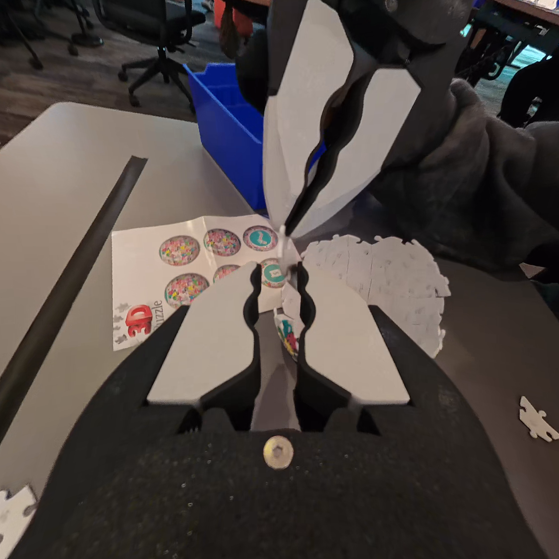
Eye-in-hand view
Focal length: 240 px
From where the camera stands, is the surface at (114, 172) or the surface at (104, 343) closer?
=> Depth-wise, of the surface at (114, 172) and the surface at (104, 343), the nearer is the surface at (104, 343).
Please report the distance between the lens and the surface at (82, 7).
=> The image puts the surface at (82, 7) at a depth of 251.0 centimeters.
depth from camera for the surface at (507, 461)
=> The camera depth at the surface at (507, 461) is 21.5 centimeters.
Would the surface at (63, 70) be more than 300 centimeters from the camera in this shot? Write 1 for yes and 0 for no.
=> 0
